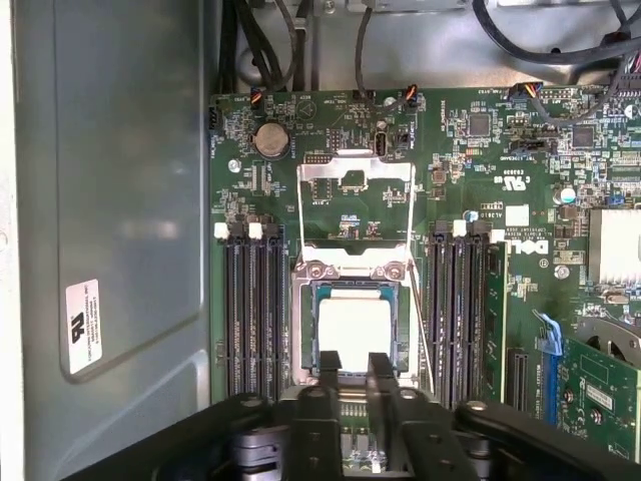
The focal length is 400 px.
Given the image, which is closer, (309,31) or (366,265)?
(366,265)

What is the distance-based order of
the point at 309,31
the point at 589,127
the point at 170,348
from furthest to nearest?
1. the point at 309,31
2. the point at 589,127
3. the point at 170,348

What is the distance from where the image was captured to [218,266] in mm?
243

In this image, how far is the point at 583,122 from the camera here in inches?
8.85

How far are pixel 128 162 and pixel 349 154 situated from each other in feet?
0.392

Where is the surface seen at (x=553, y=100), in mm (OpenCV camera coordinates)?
(134, -83, 226)

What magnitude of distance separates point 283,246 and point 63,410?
0.140m

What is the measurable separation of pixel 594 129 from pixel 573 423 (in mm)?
163

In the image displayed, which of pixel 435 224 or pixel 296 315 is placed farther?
pixel 296 315

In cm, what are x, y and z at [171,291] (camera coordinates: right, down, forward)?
(-7.7, 2.4, 20.2)

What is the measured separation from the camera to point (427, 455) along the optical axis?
0.263 ft

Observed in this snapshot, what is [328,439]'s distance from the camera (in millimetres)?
87

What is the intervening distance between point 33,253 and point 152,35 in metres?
0.119

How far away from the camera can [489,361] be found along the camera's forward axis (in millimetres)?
224

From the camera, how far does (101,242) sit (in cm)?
14.5

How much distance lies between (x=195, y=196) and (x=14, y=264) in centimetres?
13.7

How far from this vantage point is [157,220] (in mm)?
188

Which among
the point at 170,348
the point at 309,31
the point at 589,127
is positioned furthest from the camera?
the point at 309,31

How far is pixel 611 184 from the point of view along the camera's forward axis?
22.5cm

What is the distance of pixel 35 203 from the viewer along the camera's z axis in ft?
0.343

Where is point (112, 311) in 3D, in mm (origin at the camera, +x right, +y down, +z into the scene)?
(-81, 26, 153)

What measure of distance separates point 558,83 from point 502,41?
0.143 feet
